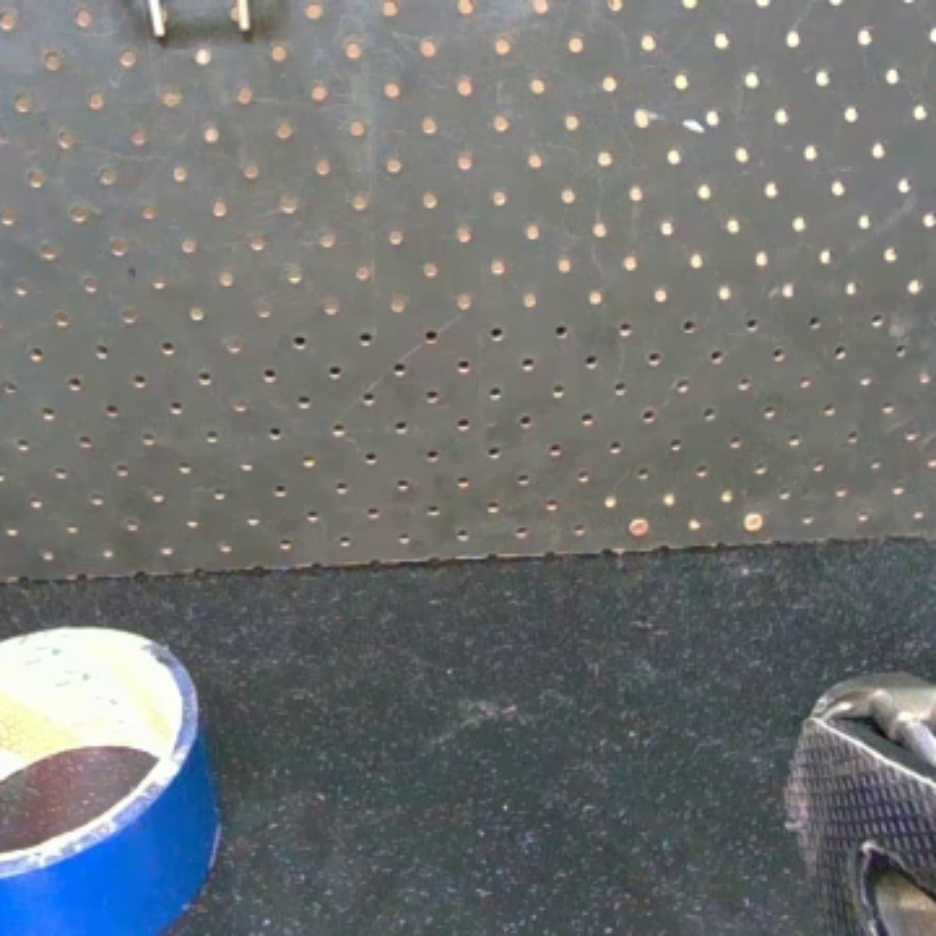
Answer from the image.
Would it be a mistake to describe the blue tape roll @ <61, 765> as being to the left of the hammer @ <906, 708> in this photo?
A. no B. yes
A
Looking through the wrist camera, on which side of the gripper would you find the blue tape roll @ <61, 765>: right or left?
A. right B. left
B
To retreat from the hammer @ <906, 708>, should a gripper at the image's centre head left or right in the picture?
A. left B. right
A
